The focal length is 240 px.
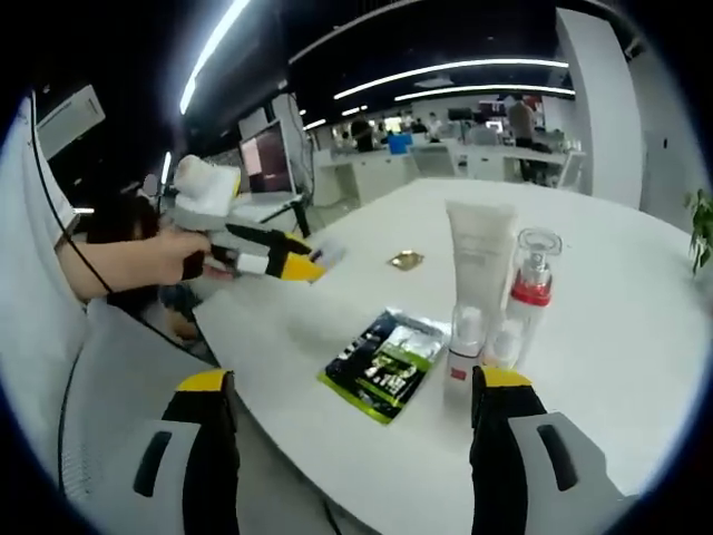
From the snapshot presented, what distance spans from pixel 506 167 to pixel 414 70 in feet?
10.443

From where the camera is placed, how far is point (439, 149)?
5.675 ft

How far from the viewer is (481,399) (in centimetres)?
7.5

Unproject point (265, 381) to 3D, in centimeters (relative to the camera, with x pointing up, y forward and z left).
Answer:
(-15.9, 29.0, 12.2)

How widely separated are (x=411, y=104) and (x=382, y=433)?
551.0 cm

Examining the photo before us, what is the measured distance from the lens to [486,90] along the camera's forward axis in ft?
10.243

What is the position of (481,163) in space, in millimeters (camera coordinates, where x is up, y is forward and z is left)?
(1039, 1917, -1275)

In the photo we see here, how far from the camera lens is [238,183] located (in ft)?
0.741

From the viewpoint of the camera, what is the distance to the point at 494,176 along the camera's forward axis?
1.890m

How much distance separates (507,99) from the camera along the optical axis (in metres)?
2.889

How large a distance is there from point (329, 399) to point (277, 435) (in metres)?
0.078

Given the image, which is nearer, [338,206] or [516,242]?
[516,242]

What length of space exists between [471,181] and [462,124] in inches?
165.25

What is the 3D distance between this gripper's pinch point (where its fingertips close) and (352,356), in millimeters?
185

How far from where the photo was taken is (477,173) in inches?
78.70

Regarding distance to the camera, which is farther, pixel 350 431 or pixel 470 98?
pixel 470 98

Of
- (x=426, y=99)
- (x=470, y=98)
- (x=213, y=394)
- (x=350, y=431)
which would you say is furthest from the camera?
(x=426, y=99)

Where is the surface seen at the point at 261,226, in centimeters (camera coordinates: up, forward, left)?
(5.7, 30.3, 12.5)

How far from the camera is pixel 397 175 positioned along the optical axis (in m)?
2.539

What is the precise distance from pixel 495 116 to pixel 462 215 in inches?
200.41

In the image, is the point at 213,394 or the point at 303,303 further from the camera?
the point at 303,303

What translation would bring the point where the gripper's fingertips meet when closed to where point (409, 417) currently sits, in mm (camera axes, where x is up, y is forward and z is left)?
(-102, 82, -49)

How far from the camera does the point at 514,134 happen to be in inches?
114.05

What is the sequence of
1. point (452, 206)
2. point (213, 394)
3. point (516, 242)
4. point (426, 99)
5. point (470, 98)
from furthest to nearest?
point (426, 99) → point (470, 98) → point (452, 206) → point (516, 242) → point (213, 394)

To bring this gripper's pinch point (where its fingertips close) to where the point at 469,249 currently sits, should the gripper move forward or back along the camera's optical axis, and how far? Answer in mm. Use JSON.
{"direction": "forward", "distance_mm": 53}

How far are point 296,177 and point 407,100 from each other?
485.7 cm

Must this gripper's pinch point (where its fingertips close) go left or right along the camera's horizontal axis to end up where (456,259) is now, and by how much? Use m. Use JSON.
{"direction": "right", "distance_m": 0.080}
